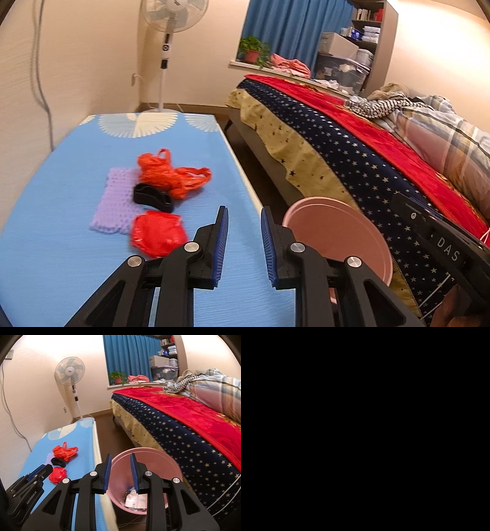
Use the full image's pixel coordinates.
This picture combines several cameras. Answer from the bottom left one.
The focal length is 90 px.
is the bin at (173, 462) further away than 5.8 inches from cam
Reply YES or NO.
YES
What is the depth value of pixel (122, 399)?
695 millimeters
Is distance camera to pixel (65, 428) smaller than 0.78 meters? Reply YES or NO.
YES
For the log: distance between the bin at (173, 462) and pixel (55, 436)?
681 millimeters
